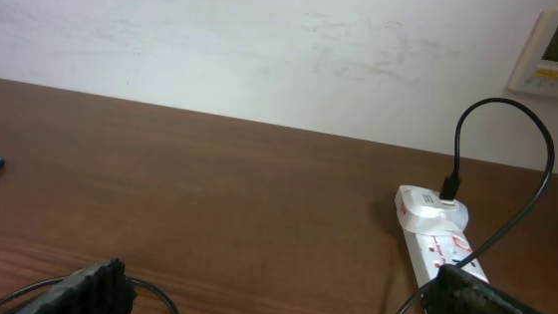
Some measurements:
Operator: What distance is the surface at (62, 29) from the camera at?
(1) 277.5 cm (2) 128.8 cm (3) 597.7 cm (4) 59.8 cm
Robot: (4) 59.8 cm
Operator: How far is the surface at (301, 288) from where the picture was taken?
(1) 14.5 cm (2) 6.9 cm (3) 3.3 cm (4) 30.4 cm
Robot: (4) 30.4 cm
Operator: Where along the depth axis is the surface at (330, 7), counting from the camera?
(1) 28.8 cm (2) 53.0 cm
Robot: (2) 53.0 cm
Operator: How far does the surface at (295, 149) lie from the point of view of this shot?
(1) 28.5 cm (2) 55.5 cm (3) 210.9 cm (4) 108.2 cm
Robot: (2) 55.5 cm
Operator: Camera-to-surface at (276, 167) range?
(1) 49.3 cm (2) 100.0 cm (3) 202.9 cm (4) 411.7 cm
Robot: (1) 49.3 cm
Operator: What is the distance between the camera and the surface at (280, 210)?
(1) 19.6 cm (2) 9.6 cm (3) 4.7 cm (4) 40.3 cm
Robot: (4) 40.3 cm
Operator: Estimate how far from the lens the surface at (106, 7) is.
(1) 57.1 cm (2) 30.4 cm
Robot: (1) 57.1 cm
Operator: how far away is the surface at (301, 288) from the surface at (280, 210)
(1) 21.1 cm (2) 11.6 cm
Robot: (2) 11.6 cm
